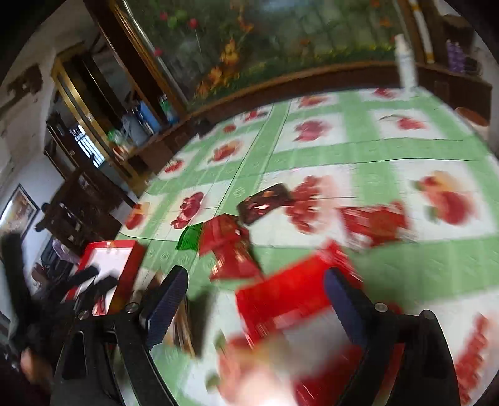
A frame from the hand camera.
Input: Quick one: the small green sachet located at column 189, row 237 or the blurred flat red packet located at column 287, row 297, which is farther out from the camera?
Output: the small green sachet
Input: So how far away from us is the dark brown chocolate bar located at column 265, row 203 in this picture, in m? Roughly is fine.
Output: 0.24 m
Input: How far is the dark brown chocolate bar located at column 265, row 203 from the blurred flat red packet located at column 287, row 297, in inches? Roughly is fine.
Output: 5 in
